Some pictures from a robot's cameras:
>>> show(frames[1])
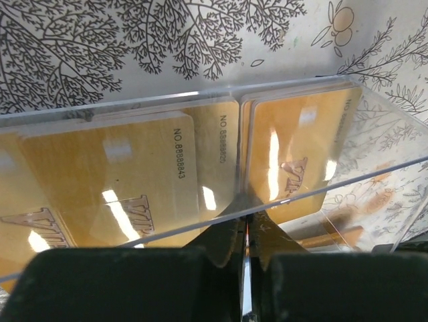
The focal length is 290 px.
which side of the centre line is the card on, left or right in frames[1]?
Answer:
right
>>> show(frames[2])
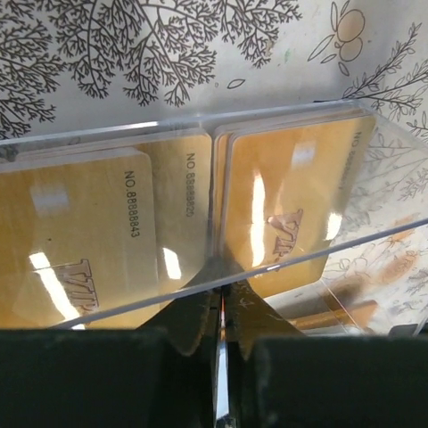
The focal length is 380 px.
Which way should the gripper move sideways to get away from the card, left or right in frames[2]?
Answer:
left
